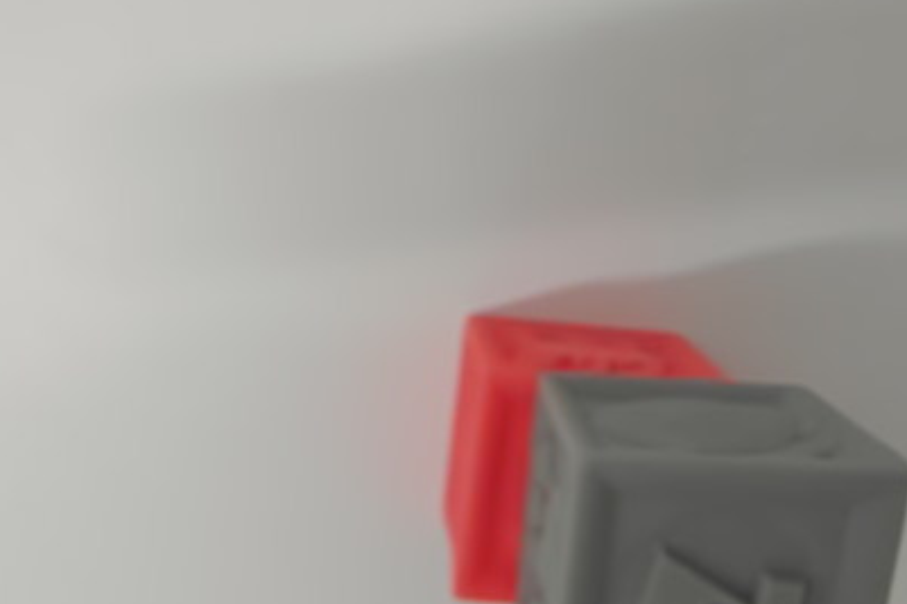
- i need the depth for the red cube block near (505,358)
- Roughly 25.2 centimetres
